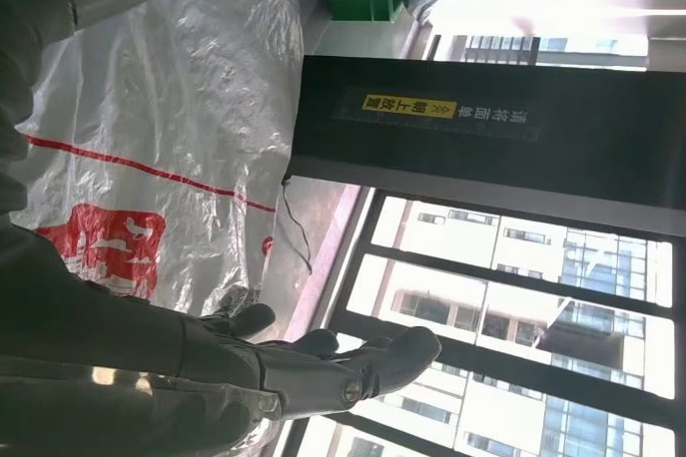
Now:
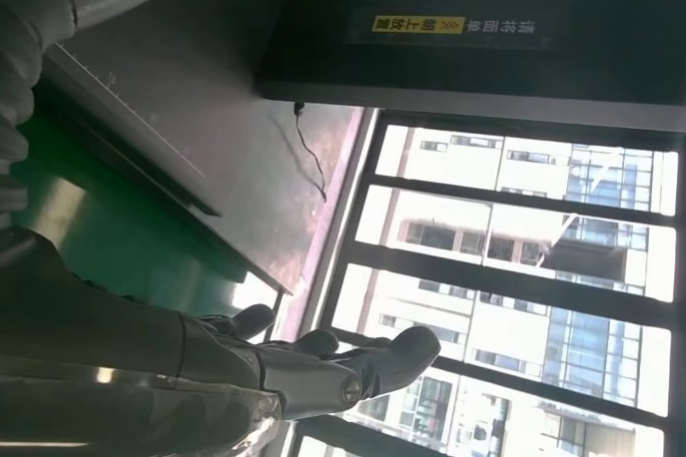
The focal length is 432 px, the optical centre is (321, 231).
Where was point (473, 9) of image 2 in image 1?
[464, 95]
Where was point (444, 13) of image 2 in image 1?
[436, 97]
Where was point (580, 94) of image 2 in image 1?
[574, 188]
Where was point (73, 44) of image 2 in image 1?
hidden
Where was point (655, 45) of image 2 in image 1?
[649, 145]
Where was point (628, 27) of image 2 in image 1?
[621, 125]
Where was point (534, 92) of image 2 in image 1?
[526, 183]
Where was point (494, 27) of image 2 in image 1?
[486, 114]
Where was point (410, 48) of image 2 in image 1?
[401, 129]
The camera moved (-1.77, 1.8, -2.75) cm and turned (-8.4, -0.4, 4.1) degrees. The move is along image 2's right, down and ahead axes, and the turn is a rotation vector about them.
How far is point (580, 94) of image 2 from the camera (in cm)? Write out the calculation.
Match in image 1: (574, 188)
Lens distortion: small
With the camera's turn undone = (574, 188) rotated by (8.4, 0.4, -4.1) degrees = (579, 103)
Disparity in y = 103 - 94 = 9 px, too small to triangulate
Depth ≈ 37.4 cm
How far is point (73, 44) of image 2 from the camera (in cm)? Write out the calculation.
Match in image 1: hidden, so can't triangulate
Depth ≈ 26.4 cm
